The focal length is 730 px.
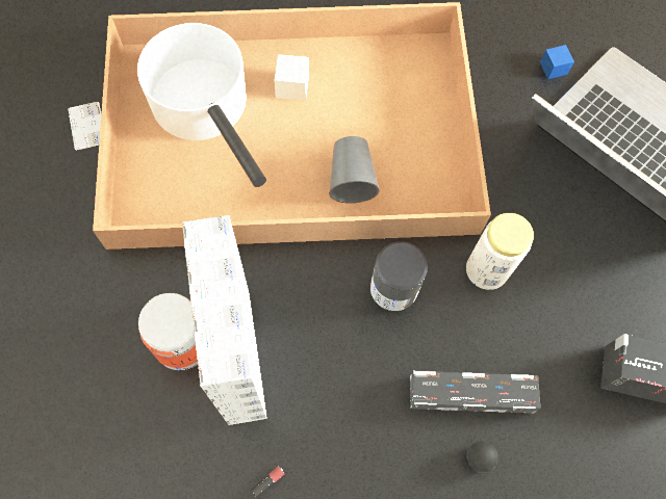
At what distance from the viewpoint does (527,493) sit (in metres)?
1.041

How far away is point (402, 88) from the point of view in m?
1.280

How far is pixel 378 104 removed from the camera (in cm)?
126.8

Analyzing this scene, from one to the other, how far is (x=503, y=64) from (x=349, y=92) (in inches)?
11.00

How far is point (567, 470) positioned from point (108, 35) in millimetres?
993

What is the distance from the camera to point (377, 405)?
3.543ft

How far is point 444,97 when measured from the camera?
1276mm

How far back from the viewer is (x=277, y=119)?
1.252 meters

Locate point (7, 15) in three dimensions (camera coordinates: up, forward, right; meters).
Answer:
(0.430, 1.323, -0.596)

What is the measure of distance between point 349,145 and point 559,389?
0.487 metres

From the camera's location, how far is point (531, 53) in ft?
4.324

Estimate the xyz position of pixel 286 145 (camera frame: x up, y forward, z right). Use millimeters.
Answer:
(176, 1234, -78)

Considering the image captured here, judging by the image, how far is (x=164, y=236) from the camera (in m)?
1.124

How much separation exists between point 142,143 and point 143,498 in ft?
1.871

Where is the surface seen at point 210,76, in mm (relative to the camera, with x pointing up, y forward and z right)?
(303, 1276, -214)

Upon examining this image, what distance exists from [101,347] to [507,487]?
62.8cm

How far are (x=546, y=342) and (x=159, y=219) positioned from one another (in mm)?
635

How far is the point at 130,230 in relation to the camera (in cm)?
109.4
